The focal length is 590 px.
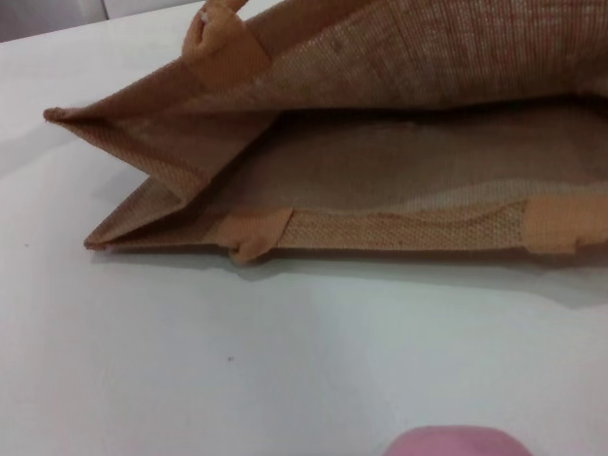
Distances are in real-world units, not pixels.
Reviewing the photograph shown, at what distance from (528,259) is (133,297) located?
0.661 ft

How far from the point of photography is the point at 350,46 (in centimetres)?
29.2

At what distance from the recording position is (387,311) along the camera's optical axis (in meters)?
0.276

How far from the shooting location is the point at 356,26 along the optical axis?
0.929ft

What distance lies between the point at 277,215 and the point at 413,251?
0.078 metres

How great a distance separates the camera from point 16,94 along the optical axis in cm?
58.7

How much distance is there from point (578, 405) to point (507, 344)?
0.036 m

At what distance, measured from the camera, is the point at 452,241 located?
28.0cm

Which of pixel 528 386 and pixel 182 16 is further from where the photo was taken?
pixel 182 16

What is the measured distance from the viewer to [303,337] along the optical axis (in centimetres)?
27.1

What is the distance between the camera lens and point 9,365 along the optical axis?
0.283 meters

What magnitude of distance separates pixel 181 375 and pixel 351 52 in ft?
0.576

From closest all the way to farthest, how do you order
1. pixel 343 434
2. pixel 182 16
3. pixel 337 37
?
pixel 343 434 → pixel 337 37 → pixel 182 16

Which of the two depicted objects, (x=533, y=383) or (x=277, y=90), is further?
(x=277, y=90)

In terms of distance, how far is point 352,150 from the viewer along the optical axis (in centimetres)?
35.8

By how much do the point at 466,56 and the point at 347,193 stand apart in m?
0.094

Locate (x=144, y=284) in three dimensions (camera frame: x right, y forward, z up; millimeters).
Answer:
(-85, 316, -30)

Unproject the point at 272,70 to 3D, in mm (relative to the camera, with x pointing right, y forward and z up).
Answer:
(-16, 303, 81)

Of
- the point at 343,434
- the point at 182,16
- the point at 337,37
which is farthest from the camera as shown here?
the point at 182,16

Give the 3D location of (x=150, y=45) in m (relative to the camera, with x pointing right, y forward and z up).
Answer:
(-0.173, 0.670, 0.206)

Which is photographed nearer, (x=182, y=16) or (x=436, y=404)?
(x=436, y=404)

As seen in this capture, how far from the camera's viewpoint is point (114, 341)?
0.940 feet

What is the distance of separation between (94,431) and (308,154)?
0.644 ft
